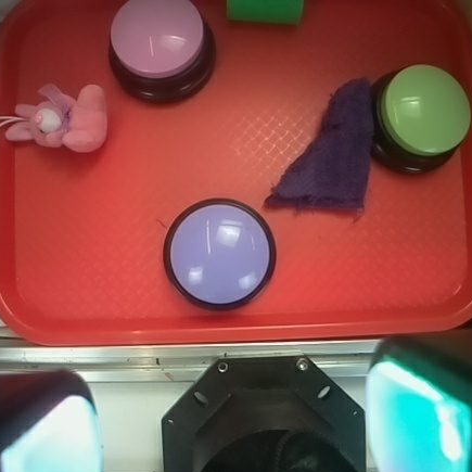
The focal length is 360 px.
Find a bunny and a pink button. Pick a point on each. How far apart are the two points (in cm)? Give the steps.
Bunny: at (67, 118), depth ≈ 27.7 cm
Pink button: at (160, 45), depth ≈ 27.1 cm
Offset in the image plane ≈ 9.3 cm
Depth offset = 27.7 - 27.1 = 0.6 cm
Total distance = √(offset in the image plane² + depth offset²) = √(9.3² + 0.6²) = 9.3 cm
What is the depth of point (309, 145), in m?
0.29
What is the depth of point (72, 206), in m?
0.29
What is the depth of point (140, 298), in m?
0.29
